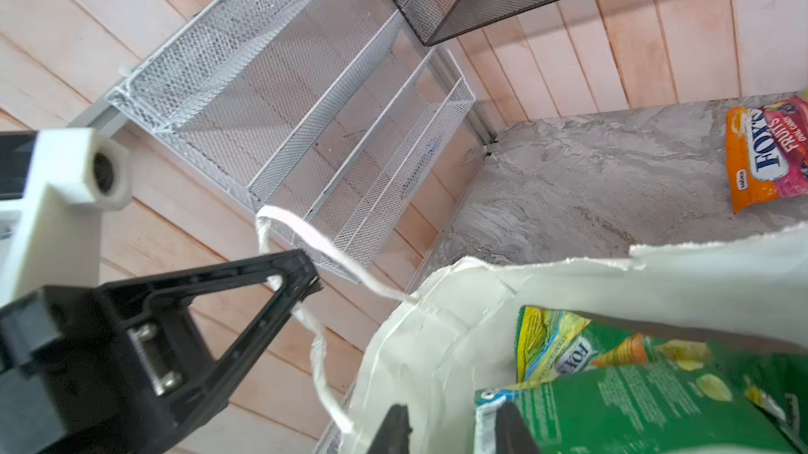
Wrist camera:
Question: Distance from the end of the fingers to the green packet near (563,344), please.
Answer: Approx. 128 millimetres.

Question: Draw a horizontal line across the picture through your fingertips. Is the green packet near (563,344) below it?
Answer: No.

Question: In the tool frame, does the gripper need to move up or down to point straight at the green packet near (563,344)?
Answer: Down.

